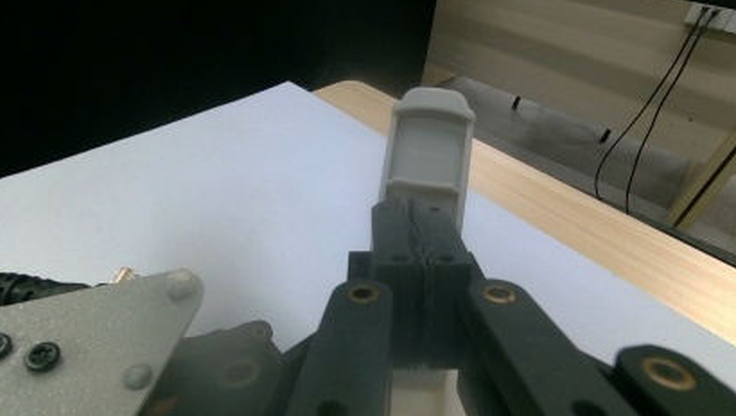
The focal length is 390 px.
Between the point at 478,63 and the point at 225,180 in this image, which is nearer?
the point at 225,180

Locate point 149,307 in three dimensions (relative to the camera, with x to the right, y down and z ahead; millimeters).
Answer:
(-43, 20, 76)

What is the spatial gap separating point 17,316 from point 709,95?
1404mm

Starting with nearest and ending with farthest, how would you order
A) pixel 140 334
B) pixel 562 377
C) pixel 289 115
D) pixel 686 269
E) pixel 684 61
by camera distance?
pixel 562 377 → pixel 140 334 → pixel 686 269 → pixel 289 115 → pixel 684 61

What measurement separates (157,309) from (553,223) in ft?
1.091

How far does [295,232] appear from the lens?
293 millimetres

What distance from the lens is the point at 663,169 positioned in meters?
1.514

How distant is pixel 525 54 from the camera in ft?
4.217

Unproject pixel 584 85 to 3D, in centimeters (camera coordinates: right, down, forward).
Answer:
(67.9, -38.6, 121.1)

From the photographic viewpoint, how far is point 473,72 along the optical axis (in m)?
1.450

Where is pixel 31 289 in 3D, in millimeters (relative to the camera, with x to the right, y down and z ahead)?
(-74, 18, 86)

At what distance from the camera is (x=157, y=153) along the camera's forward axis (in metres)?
0.364

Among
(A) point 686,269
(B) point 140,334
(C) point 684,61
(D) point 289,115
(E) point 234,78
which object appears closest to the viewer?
(B) point 140,334

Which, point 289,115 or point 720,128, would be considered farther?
point 720,128

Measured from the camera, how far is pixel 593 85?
1195 millimetres

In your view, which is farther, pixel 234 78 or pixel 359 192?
pixel 234 78

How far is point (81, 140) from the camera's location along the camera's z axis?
63.2cm

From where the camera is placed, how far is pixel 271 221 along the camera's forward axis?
0.301 metres

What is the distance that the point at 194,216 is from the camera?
0.303m

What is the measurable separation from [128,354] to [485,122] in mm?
1827

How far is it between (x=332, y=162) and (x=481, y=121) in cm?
154.5

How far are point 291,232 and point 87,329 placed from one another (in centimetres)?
22.4

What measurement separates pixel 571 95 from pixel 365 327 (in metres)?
1.418
